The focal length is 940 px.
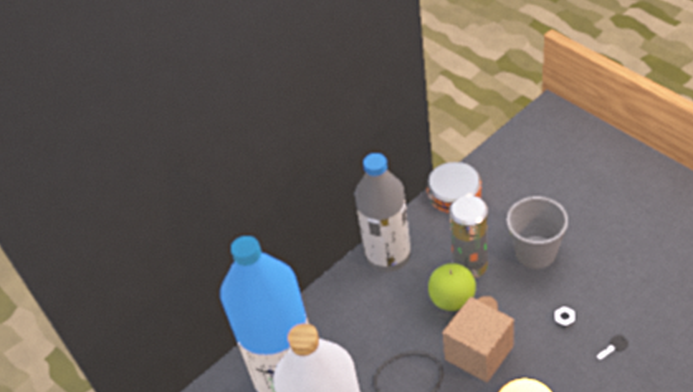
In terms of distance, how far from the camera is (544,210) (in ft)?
4.52

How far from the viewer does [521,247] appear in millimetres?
1340

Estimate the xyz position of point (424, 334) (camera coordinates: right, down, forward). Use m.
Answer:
(0.111, 0.198, 1.326)

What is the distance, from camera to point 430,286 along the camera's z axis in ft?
4.35

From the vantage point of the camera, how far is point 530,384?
1211 mm

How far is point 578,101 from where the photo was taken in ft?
5.21

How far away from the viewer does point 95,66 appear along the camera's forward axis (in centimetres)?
137.0

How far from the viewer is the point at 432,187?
1.46m

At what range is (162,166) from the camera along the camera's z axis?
1557 mm
